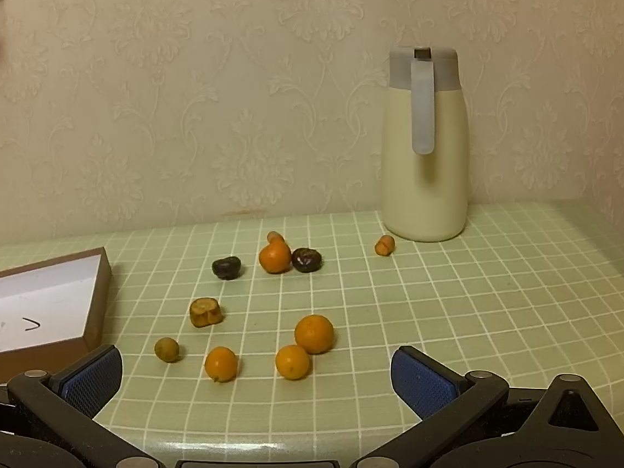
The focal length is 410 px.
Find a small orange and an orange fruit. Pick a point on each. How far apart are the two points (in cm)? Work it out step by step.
Small orange: pixel (219, 365), depth: about 37.1 cm
Orange fruit: pixel (314, 332), depth: about 38.5 cm
Gap across the image: about 9.3 cm
Depth gap = 38.5 - 37.1 = 1.4 cm
Total distance = sqrt(gap across the image^2 + depth gap^2) = sqrt(9.3^2 + 1.4^2) = 9.4 cm
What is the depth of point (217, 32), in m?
0.557
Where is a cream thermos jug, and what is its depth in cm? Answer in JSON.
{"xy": [424, 156], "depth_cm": 48.3}
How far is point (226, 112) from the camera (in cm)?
61.7
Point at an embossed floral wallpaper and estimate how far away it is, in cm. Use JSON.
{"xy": [204, 72], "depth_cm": 58.8}
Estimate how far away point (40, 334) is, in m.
0.470
